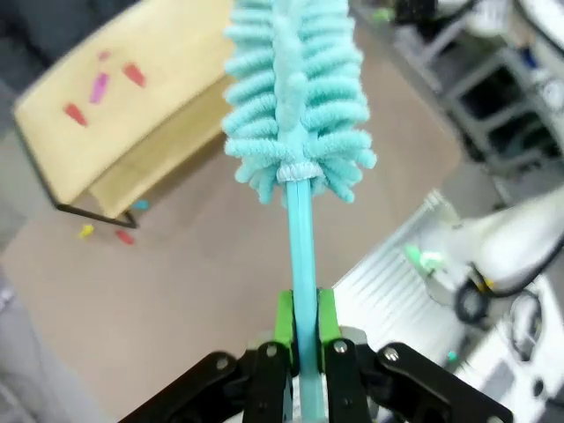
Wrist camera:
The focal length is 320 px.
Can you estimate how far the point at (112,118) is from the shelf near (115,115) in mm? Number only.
6

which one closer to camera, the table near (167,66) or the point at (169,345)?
table near (167,66)

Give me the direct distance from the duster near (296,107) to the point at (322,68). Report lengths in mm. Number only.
21

